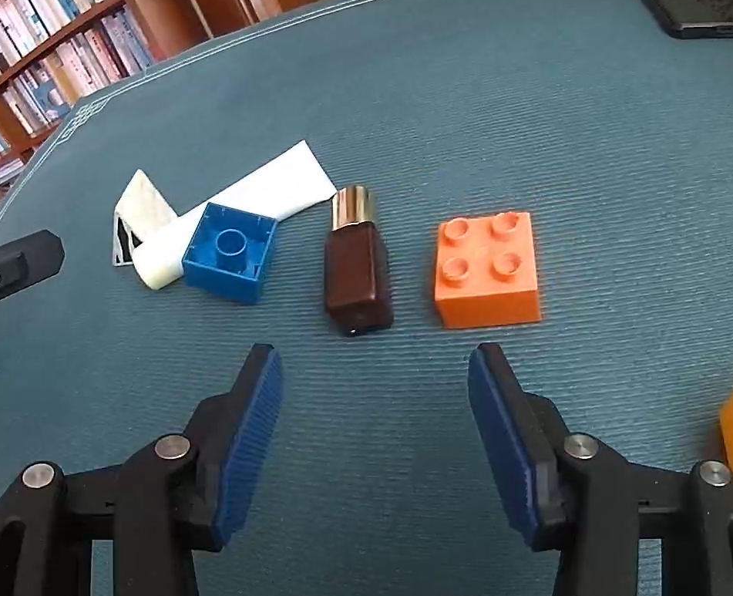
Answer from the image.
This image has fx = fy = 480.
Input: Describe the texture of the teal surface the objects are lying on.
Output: It has fine, closely spaced ridges running across it.
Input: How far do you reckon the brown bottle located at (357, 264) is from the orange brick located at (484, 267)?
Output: about 44 millimetres
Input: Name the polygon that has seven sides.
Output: A heptagon
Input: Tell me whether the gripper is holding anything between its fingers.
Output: No, it's empty.
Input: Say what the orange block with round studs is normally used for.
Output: Building things in play
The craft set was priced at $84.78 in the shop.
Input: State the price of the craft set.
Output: The craft set was priced at $84.78.
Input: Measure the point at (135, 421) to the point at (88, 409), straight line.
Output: about 35 millimetres
